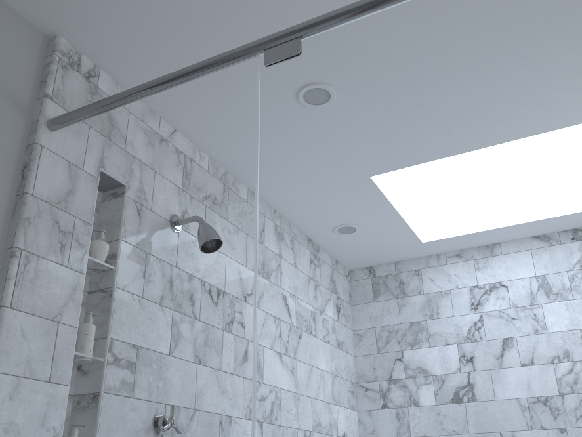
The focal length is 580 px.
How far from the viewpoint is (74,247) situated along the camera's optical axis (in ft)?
16.7

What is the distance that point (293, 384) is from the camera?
5027 millimetres

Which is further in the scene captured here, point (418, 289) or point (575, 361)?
point (418, 289)

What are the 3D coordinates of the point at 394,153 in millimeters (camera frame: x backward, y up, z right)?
(-5623, 625, 1003)

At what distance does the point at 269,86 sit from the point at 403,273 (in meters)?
2.36

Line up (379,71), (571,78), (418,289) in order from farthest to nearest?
(418,289) > (379,71) > (571,78)

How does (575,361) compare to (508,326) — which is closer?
(575,361)

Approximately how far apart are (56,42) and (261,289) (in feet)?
12.5

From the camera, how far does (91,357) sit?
4.51 m

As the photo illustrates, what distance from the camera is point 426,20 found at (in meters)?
5.33

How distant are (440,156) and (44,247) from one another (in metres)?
3.68

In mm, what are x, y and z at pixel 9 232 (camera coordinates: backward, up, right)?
(-1575, -38, -756)

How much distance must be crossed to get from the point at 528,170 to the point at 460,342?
1.93m

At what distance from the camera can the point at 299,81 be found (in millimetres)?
5694

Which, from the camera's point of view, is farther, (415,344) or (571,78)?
(415,344)

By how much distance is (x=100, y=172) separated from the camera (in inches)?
219

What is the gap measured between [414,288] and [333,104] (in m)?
2.04

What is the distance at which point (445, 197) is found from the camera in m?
6.18

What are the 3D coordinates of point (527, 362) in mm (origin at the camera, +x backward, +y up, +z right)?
(-5068, -1268, 2086)

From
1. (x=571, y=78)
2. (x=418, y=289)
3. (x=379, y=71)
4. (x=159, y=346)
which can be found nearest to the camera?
(x=159, y=346)

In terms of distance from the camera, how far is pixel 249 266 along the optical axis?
18.1 feet

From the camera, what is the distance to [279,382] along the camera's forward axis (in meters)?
4.96

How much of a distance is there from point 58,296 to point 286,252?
2.16 meters
